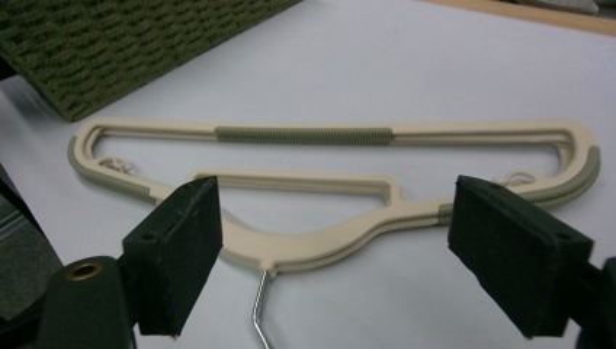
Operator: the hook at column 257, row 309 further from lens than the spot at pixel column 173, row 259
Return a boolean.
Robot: True
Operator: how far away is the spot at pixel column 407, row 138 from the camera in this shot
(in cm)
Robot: Approximately 25.1 centimetres
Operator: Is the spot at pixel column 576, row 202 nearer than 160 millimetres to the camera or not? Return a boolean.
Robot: False
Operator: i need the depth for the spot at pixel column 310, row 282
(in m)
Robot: Approximately 0.186 metres
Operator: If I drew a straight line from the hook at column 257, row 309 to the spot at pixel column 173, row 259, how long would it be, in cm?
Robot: Approximately 12.0 centimetres
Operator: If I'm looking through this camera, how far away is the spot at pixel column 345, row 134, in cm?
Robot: Approximately 26.1 centimetres
